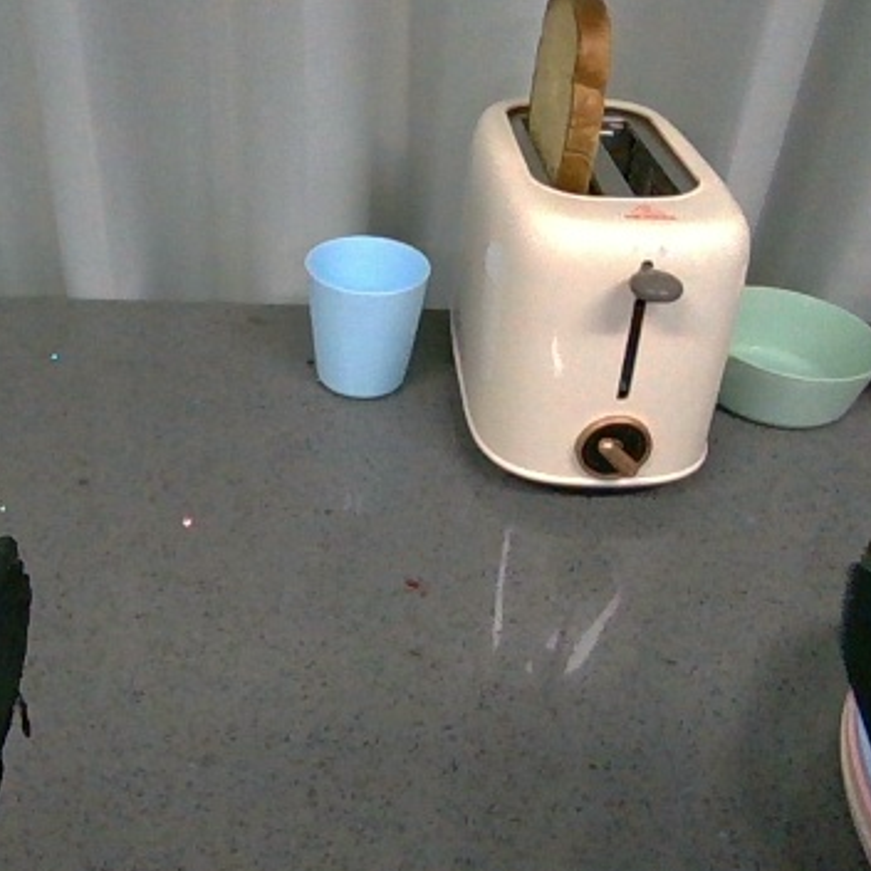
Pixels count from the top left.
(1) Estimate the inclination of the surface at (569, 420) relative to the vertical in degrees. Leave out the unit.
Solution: 0
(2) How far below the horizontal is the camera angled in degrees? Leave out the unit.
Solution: 35
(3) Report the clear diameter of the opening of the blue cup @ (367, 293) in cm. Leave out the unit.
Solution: 6.9
